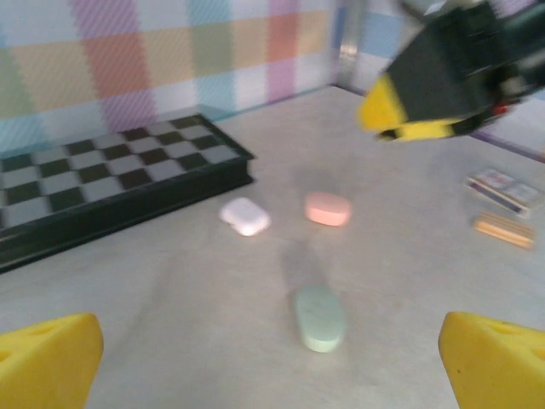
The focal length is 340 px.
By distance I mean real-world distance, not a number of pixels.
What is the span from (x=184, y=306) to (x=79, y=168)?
0.810 feet

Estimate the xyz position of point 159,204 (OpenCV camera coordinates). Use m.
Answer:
(-0.136, -0.002, 0.421)

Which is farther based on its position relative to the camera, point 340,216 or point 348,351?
point 340,216

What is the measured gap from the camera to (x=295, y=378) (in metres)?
0.273

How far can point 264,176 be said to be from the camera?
506mm

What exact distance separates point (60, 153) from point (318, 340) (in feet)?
1.382

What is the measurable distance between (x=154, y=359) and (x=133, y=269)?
0.356ft

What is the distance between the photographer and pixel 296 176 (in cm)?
50.8

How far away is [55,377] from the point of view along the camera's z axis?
7.4cm

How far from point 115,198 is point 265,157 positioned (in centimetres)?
25.0

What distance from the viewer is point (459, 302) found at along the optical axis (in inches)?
13.20

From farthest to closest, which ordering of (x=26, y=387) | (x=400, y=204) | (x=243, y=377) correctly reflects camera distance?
1. (x=400, y=204)
2. (x=243, y=377)
3. (x=26, y=387)

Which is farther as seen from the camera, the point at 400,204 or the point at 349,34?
the point at 349,34

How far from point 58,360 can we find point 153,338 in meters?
0.242

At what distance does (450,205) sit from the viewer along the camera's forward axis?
0.463 m

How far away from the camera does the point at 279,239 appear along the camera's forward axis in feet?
1.316

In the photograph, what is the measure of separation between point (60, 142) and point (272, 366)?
468mm

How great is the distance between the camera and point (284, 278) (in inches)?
13.97

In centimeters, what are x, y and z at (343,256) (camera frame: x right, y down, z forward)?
(8.6, 5.8, 38.1)

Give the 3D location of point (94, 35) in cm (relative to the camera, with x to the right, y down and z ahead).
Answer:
(-25.2, -24.8, 48.1)

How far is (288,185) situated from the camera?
1.611ft

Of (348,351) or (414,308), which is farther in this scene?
(414,308)

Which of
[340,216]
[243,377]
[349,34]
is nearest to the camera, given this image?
[243,377]
